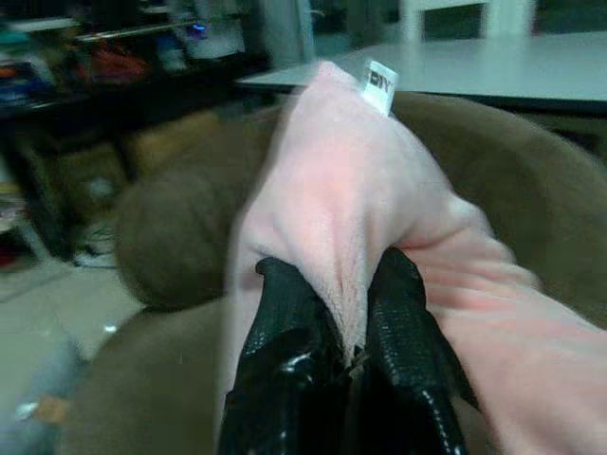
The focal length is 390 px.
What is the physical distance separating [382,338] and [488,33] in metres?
1.32

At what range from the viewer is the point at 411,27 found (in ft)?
4.26

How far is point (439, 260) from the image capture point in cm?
12.1

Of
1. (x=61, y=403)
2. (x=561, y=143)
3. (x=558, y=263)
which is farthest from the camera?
(x=61, y=403)

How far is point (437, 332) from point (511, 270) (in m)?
0.09

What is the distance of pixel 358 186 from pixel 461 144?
508 mm

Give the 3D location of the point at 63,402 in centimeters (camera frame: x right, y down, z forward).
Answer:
(-42.3, 31.3, 67.9)

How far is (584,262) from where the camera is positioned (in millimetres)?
358

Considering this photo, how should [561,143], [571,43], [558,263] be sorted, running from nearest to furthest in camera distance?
1. [558,263]
2. [561,143]
3. [571,43]

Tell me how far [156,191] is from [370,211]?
742 millimetres

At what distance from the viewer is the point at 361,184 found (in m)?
0.08

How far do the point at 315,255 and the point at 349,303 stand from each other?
1.0 cm

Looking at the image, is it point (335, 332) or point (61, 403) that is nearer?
point (335, 332)

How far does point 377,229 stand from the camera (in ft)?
0.25

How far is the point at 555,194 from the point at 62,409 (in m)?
0.81

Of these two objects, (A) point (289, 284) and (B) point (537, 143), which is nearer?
(A) point (289, 284)

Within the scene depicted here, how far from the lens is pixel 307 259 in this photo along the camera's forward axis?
7.0 centimetres

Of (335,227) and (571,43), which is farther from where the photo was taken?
(571,43)

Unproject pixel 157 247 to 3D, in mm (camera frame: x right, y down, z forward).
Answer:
(-280, 45, 743)

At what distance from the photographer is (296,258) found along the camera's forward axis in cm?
7.2

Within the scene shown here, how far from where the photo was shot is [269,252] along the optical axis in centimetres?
7.9

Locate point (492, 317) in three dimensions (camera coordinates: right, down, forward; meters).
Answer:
(0.052, 0.026, 0.106)

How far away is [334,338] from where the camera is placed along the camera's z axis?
6.2cm
